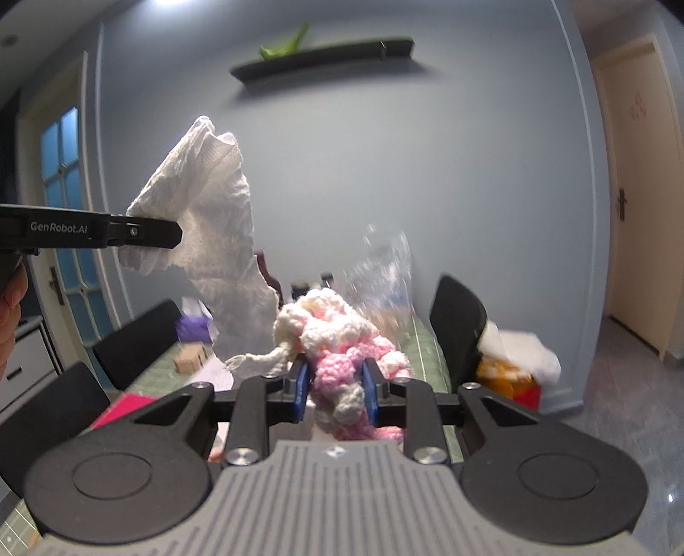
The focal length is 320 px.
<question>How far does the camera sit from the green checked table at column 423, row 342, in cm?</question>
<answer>80.2 centimetres</answer>
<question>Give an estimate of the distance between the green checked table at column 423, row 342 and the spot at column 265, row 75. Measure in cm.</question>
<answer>100.6 centimetres</answer>
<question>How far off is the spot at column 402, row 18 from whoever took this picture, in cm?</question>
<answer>81.7 centimetres</answer>
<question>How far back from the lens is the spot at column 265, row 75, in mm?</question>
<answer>919 millimetres</answer>
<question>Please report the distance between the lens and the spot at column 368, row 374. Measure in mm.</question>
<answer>116 millimetres</answer>
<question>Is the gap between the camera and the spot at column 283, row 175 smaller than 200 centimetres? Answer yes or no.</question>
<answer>yes</answer>
